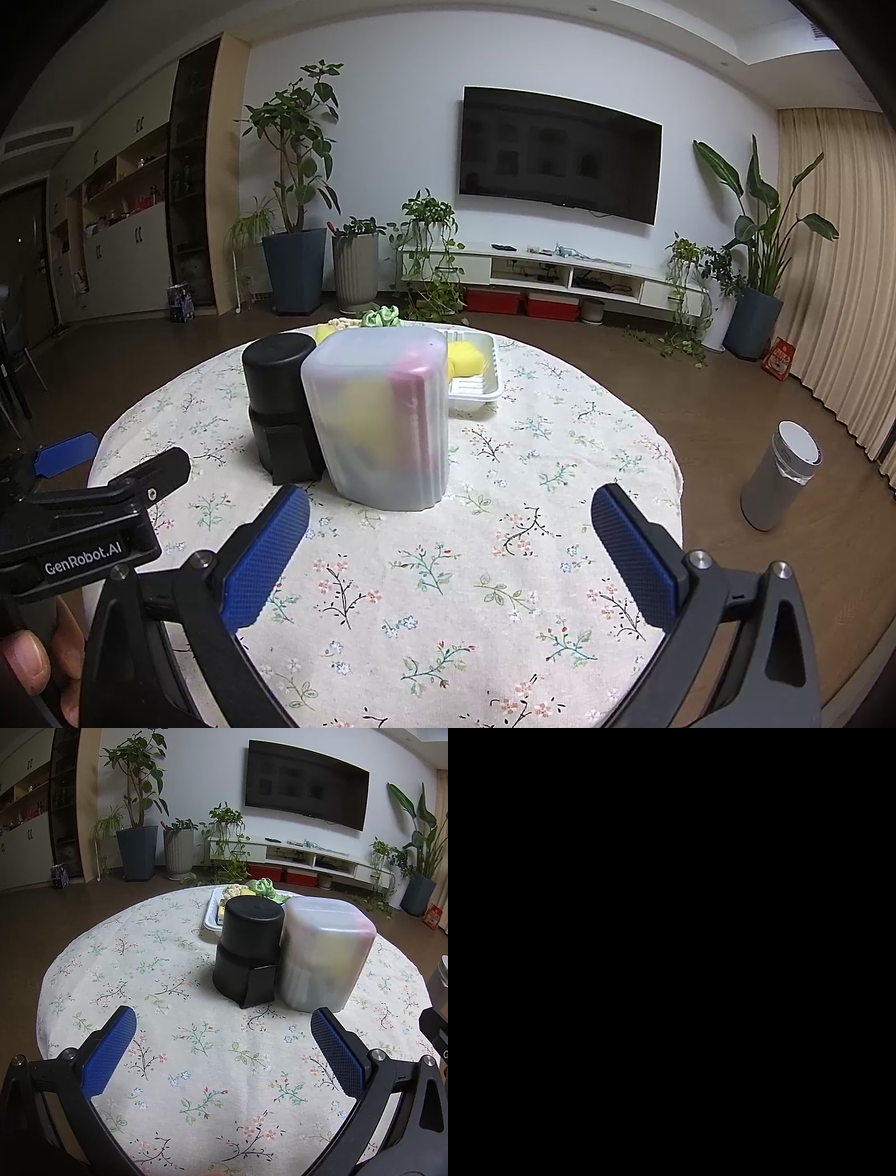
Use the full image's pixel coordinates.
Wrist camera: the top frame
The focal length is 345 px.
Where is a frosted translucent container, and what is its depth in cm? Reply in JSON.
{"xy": [383, 418], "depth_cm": 22.8}
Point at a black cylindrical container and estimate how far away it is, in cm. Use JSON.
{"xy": [280, 398], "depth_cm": 25.6}
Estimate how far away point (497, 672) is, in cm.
15.3
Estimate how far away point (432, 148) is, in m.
1.794
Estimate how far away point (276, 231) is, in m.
1.935
